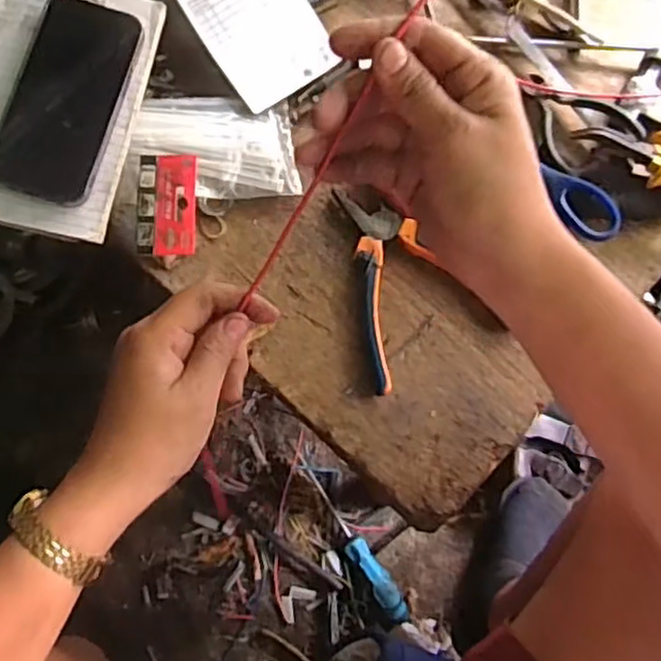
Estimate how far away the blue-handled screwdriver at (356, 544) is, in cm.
82.2
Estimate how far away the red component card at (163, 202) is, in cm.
54.0
